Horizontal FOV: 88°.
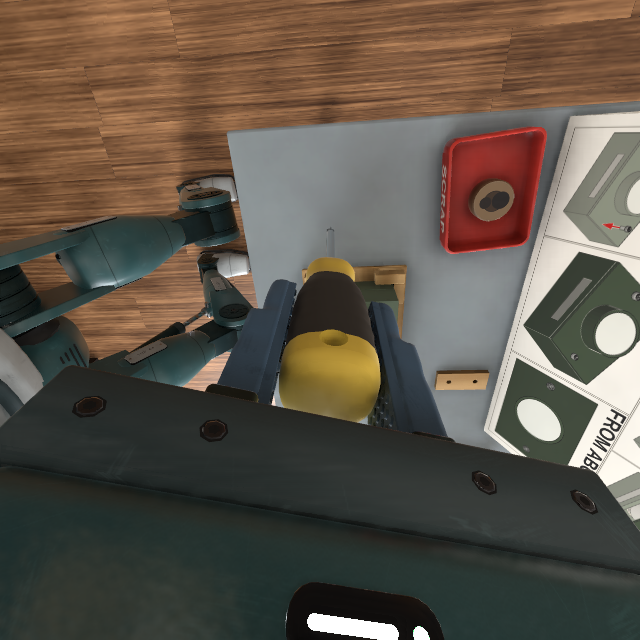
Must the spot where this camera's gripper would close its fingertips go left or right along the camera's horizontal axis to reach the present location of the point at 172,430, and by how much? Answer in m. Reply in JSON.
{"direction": "left", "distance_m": 0.029}

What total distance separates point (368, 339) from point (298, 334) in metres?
0.023

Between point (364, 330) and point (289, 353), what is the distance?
2.8 cm

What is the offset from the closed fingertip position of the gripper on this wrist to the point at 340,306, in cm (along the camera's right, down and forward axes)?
(0.3, 0.0, -3.2)

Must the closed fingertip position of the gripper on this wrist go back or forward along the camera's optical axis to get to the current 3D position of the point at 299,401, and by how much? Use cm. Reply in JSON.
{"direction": "back", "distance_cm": 5.3}

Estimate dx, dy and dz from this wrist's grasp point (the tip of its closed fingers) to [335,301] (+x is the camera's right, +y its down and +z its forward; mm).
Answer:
(2, -2, -29)

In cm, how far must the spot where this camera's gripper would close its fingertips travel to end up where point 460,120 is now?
27.8

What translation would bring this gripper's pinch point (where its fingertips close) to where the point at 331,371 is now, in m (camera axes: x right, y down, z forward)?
(-0.001, 0.019, -0.059)

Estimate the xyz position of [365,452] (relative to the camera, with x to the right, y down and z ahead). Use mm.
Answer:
(8, 24, 61)

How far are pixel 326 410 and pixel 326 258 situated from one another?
9.5 cm

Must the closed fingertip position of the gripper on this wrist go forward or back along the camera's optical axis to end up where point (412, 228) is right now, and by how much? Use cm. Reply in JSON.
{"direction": "forward", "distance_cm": 21.8}

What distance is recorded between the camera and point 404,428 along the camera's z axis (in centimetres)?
8.7

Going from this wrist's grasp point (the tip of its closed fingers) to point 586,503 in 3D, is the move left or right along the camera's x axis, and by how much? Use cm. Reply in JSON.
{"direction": "right", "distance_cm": 4.7}

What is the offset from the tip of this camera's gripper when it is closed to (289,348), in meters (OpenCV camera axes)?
(-0.013, 0.013, -0.050)

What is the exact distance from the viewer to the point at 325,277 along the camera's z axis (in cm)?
14.6

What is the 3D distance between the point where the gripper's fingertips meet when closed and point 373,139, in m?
0.251

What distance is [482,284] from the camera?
40.0cm

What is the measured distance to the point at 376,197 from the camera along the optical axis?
355mm

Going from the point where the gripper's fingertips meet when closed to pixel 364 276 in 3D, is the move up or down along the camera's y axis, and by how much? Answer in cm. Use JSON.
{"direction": "up", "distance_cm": 4.7}

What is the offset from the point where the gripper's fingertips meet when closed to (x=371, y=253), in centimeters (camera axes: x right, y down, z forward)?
(5.6, -7.3, 23.5)
